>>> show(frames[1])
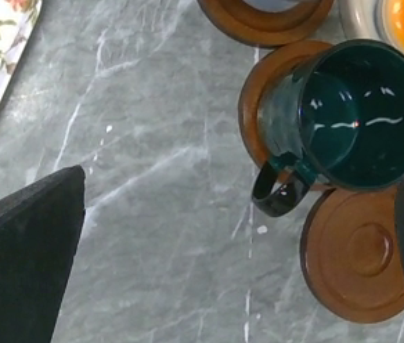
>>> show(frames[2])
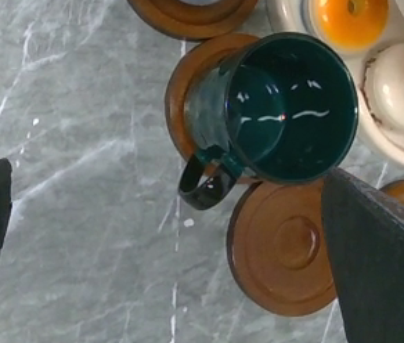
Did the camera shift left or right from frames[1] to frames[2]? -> Right
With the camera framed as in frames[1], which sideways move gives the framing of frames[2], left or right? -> Right
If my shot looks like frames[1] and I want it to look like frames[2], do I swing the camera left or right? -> Right
